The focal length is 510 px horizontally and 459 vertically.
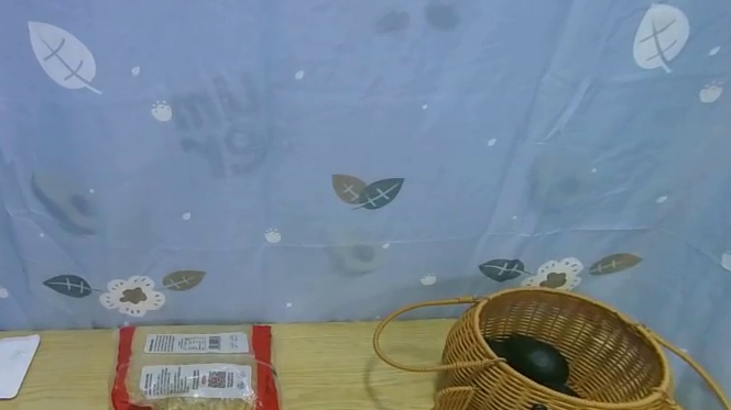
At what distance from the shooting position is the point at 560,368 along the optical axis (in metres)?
0.69

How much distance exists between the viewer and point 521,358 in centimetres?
71.2

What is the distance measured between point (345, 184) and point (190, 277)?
0.26m

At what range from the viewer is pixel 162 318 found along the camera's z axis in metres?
0.72

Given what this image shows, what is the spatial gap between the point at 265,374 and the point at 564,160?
47.3cm

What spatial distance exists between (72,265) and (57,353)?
0.507 ft

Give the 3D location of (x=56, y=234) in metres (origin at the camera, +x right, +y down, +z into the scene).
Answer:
(-0.394, 0.038, 0.594)

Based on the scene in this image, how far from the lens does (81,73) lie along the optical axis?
1.620 feet

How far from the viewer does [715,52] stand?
2.213 feet

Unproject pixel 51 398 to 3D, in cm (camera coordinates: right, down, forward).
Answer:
(-39.8, 27.5, 57.0)

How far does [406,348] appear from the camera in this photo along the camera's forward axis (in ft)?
2.43

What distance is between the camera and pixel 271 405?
1.985 feet

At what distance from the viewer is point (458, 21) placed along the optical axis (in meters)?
0.57

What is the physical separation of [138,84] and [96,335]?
0.43 meters

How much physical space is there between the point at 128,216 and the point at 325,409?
0.38 meters

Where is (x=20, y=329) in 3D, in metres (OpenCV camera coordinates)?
(-0.514, 0.205, 0.670)

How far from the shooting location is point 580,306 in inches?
28.31
